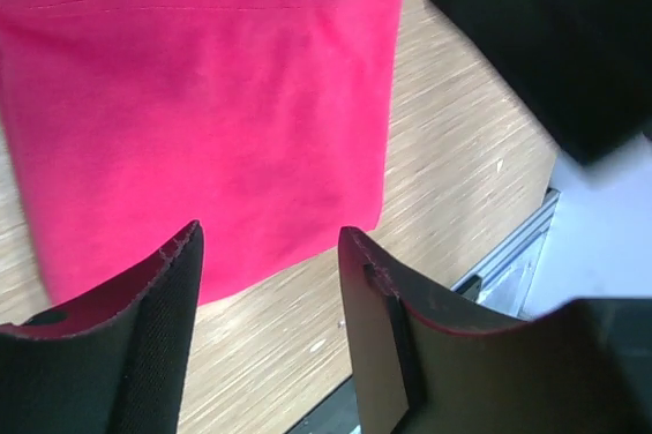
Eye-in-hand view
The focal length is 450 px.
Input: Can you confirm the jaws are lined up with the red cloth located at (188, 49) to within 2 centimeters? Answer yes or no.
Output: No
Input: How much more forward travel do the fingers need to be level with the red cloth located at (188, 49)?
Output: I'd say 3.0 inches.
